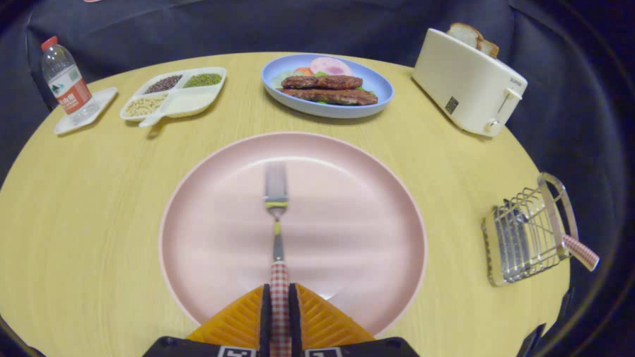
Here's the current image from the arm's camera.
Query: depth from camera for the surface at column 136, row 85
Result: 31 cm
Query: dist the surface at column 242, row 130 to the surface at column 314, row 129?
Result: 9 cm
Query: What's the range from the camera to the surface at column 357, row 284?
Result: 15 cm
Query: Give the range difference of the surface at column 242, row 130 relative to the surface at column 397, row 312.
Result: 13 cm
Query: Depth of the surface at column 202, row 276 from the viewer?
Result: 13 cm
Query: depth from camera for the surface at column 314, row 129
Result: 27 cm
Query: How far is the surface at column 357, row 284 located from the surface at column 397, row 312?
Result: 4 cm
Query: Need depth of the surface at column 303, row 184 from the camera.
Result: 20 cm
